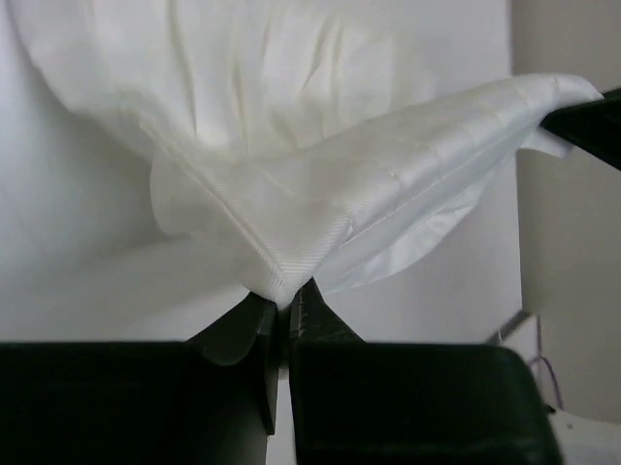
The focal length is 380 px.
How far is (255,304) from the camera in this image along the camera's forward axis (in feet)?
0.347

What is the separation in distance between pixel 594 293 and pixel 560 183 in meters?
0.216

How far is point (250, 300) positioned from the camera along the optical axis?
0.109 metres

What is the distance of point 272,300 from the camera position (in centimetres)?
11.0

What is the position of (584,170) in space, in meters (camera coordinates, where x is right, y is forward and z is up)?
(0.485, 0.648, 0.112)

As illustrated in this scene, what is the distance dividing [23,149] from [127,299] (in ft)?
0.411

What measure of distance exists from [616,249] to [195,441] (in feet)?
2.684

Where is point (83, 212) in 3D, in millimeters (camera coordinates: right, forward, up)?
(-155, 267, 17)

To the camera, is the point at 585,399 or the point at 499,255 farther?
the point at 585,399

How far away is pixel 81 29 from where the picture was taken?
0.217 m

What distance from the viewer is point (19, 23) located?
22.4 cm

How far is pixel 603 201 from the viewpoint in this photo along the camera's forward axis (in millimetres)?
642

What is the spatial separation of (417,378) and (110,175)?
27.7cm

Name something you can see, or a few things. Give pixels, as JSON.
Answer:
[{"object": "clothing", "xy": [320, 185]}]

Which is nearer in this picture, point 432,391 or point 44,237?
point 432,391

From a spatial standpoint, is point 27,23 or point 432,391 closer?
point 432,391

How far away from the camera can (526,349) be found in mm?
814

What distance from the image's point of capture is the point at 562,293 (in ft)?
2.452
